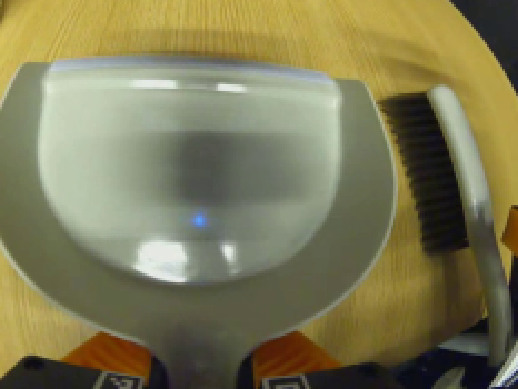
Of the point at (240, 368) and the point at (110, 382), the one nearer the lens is the point at (110, 382).
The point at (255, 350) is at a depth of 92 mm.
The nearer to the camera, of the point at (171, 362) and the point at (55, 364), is the point at (55, 364).
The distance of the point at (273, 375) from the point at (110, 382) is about 51 mm.
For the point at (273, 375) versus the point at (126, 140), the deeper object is the point at (126, 140).
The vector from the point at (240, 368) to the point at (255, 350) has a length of 10 mm.
